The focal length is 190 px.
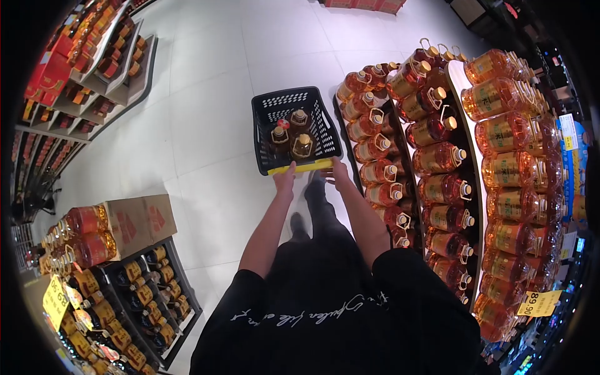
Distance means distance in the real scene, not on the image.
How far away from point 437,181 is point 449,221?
0.732ft

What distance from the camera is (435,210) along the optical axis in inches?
35.42

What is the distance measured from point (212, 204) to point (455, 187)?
1.667 meters

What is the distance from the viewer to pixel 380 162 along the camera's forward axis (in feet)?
3.889

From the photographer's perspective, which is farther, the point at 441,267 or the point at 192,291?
the point at 192,291

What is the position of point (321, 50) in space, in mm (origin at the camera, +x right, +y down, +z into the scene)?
(166, -1394, 1554)

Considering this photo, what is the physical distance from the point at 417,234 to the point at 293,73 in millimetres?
1739

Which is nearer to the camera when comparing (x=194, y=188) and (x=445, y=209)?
(x=445, y=209)

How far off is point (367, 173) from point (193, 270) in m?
1.631

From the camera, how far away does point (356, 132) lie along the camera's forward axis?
1282mm

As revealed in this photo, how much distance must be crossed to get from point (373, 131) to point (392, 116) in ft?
0.623

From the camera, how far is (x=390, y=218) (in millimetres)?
1186

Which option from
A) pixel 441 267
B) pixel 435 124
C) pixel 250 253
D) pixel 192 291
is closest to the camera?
pixel 250 253

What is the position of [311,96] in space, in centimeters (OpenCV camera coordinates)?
(3.7, -54.9, 103.8)

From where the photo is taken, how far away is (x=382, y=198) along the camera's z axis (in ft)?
3.888

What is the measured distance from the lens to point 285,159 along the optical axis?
1.423 m

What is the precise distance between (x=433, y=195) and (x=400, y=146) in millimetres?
472

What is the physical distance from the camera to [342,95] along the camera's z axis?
1.339 m

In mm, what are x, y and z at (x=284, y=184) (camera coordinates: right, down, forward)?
(-58, -18, 554)

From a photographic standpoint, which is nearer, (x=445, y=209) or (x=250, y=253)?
(x=250, y=253)

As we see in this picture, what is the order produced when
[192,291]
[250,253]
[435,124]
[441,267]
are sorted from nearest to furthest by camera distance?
[250,253] → [435,124] → [441,267] → [192,291]

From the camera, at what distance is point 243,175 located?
1434 mm

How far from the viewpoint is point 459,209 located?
0.783 metres
